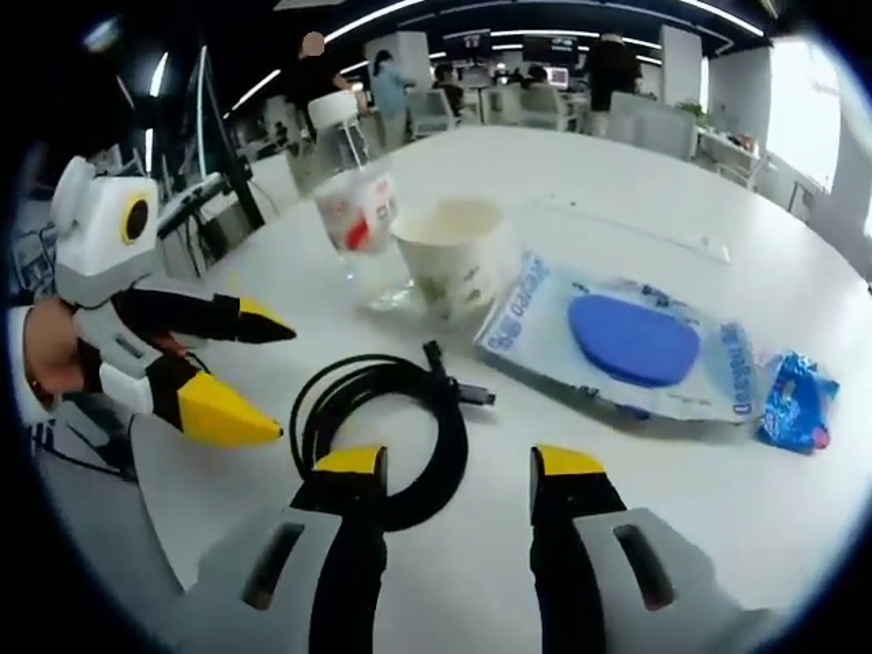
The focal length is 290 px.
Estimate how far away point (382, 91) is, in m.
2.461
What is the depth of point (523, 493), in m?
0.130
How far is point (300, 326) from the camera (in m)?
0.242
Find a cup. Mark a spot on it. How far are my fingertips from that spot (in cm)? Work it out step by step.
Where the fingertips would meet: at (475, 435), depth ≈ 12.8 cm
Cup: at (450, 248), depth ≈ 15.6 cm
Forward = object depth - fingertip depth = 15.6 - 12.8 = 2.8 cm
Right of the fingertips ≈ -1.2 cm
Down from the fingertips ≈ -9.3 cm
Total distance = √(forward² + right² + down²) = √(2.8² + (-1.2)² + (-9.3)²) = 9.8 cm
